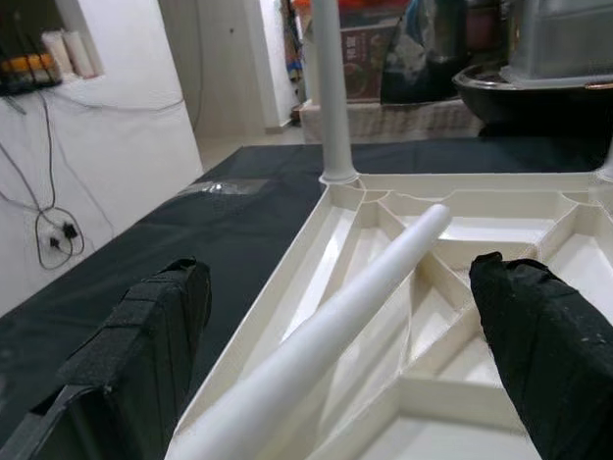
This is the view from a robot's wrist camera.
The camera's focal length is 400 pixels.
point (277,304) vs point (578,334), which is further away
Answer:
point (277,304)
point (375,104) vs point (408,420), which is further away
Answer:
point (375,104)
point (603,216) vs point (219,254), which is further away
Answer:
point (219,254)
Camera-to-point (579,343) range, in millimetres? Digits only.
Answer:
65
Kindly provide the distance between point (375,104) and point (408,420). Measure in millimetres. Digits only.
Answer:
992
Judging from the image, how far is point (277,304) from point (579,343), in millimetres? Digits only.
Answer:
272
